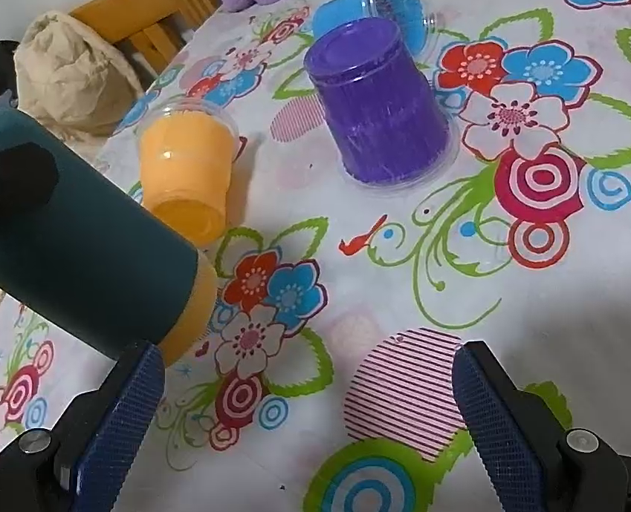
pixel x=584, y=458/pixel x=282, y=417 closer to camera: Pixel x=584, y=458
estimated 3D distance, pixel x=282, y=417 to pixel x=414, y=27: 30.2 cm
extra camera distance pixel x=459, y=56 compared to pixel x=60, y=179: 18.0 cm
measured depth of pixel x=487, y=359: 10.4 cm
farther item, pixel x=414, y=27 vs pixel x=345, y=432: Pixel x=414, y=27
